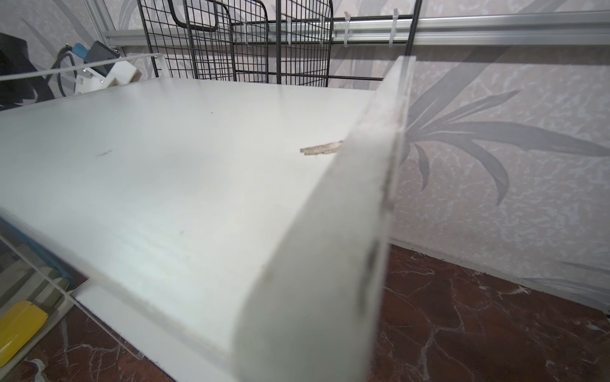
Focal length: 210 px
Say the depth of the surface at (x=511, y=154). [centimeters]
approximately 35.5 cm

Is the surface at (x=112, y=158) set back farther from the camera than the surface at (x=406, y=31)? Yes or no?
no

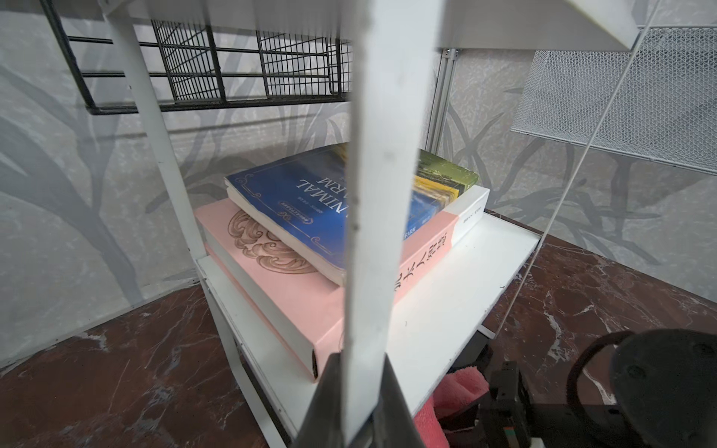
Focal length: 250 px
Say the depth of the surface at (x=611, y=215). [centimeters]
approximately 58.6 cm

